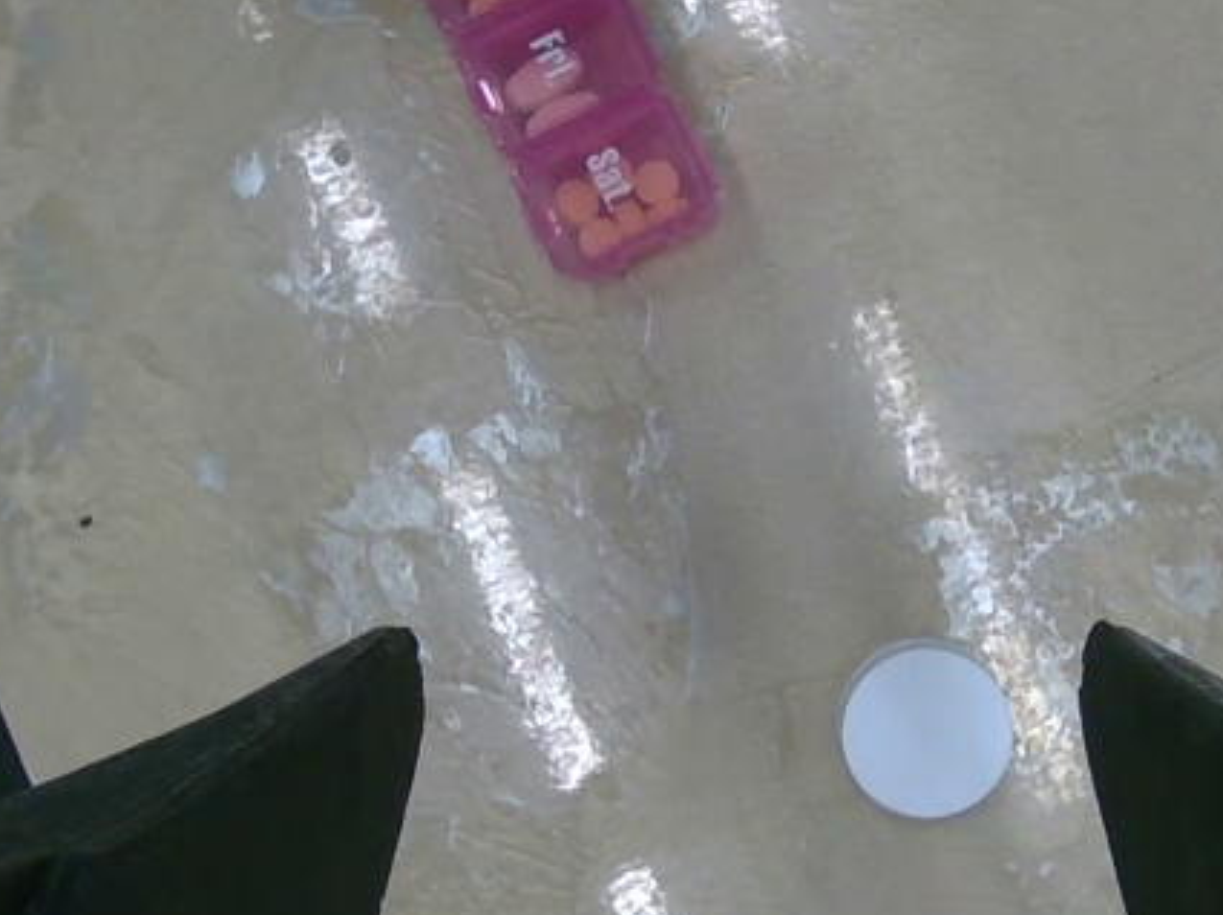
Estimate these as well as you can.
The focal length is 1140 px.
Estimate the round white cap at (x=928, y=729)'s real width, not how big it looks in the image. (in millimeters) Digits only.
39
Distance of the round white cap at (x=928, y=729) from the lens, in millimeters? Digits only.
254
